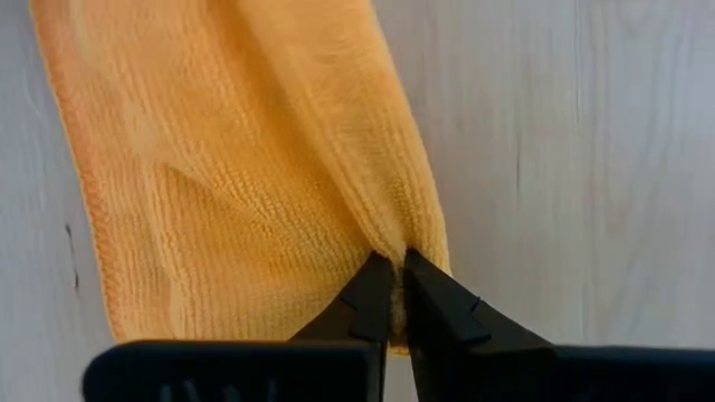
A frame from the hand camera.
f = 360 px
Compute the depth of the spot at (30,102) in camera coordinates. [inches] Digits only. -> 3.8
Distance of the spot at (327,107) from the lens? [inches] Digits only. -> 3.8
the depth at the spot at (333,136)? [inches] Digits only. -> 3.8
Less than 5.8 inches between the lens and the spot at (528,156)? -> Yep
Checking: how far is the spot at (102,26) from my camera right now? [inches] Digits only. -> 3.7
